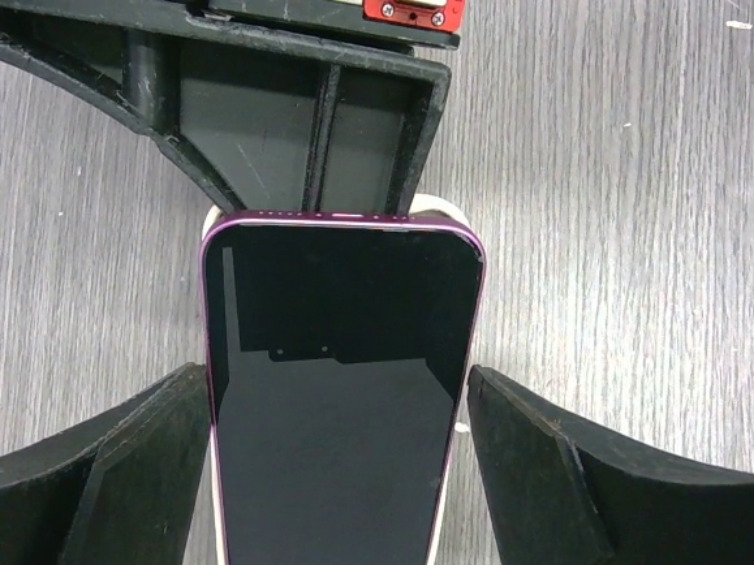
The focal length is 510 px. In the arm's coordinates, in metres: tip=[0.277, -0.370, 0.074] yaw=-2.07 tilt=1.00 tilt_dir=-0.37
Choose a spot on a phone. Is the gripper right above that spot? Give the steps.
Phone: at (341, 315)
Spot straight below the gripper: (341, 377)
Gap right in the picture ≈ 0.005 m
Gap up in the picture ≈ 0.015 m
Picture right, in the arm's axes = (cos(yaw), sin(yaw)) = (cos(-2.07), sin(-2.07)) = (-0.479, -0.878)
Picture up, in the arm's axes = (-sin(yaw), cos(yaw)) = (0.878, -0.479)
Move = gap right × picture right + gap up × picture up = 0.005 × (-0.479, -0.878) + 0.015 × (0.878, -0.479) = (0.011, -0.012) m
Goal = tip + move = (0.277, -0.370) + (0.011, -0.012) = (0.288, -0.382) m
Distance to move = √(0.011² + (-0.012)²) = 0.016 m
Lined up (within 0.02 m)? 0.016 < 0.02, so yes
